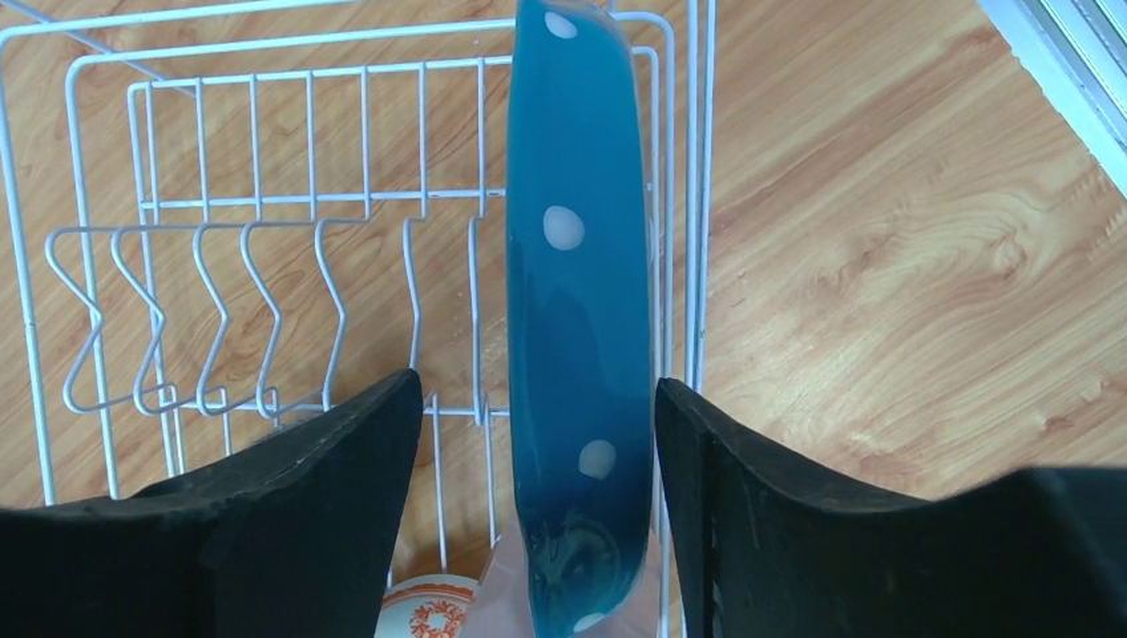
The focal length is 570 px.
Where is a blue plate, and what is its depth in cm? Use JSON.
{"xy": [581, 355], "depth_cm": 10.0}
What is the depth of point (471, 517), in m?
0.322
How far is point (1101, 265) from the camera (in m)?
0.259
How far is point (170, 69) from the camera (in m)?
0.320
